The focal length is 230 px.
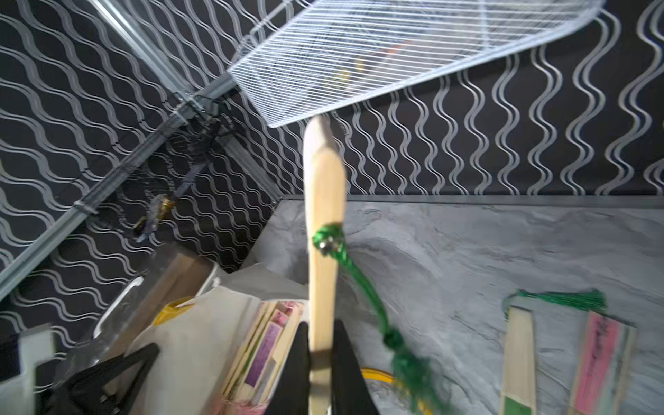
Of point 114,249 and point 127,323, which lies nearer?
point 127,323

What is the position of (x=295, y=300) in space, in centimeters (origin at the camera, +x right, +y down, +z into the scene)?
(-4.3, 13.2, 34.7)

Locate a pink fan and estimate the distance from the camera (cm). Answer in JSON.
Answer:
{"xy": [600, 360], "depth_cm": 26.2}

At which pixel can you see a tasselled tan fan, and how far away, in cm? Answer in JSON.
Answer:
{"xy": [323, 201], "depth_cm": 6.0}

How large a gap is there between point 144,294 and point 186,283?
0.08m

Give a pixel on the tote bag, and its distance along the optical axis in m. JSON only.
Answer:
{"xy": [193, 334], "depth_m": 0.342}

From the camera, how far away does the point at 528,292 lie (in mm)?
332

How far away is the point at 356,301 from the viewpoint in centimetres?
46.7

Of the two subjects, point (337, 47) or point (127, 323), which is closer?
point (337, 47)

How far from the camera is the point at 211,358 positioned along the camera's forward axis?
35.0cm

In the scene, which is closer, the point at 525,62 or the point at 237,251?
the point at 525,62

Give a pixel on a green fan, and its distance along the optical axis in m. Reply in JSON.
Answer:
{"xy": [519, 355], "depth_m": 0.298}

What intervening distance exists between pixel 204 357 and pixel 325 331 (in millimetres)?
371

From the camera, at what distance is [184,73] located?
620 mm

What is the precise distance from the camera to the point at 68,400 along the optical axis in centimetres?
23.3

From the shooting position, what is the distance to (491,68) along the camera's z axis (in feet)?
1.13

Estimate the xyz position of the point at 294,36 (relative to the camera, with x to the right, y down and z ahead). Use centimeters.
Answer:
(-3.7, -19.2, 28.6)

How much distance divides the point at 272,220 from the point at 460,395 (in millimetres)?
660

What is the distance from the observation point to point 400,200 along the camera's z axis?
576 mm

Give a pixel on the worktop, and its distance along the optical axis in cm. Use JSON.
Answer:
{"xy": [504, 243], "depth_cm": 38.7}

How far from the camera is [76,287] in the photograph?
1.708 ft

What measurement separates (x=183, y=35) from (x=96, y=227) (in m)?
0.46
